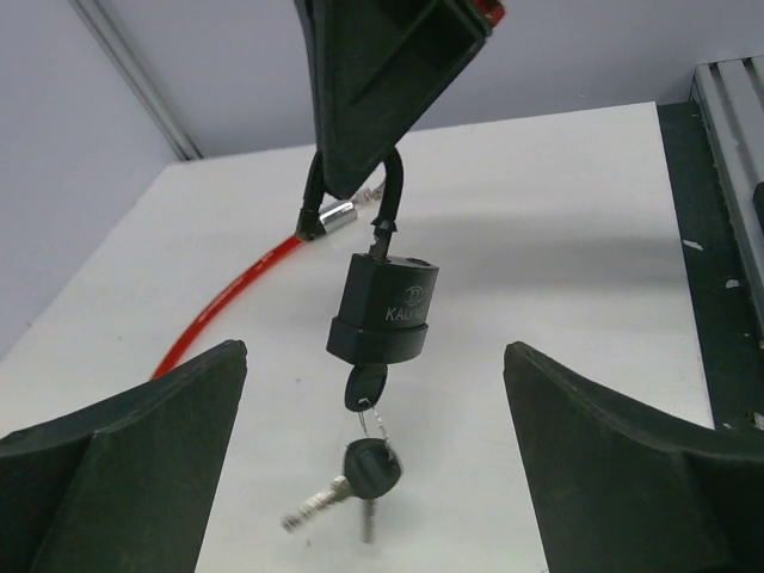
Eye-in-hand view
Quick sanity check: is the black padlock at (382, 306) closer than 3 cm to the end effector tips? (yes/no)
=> no
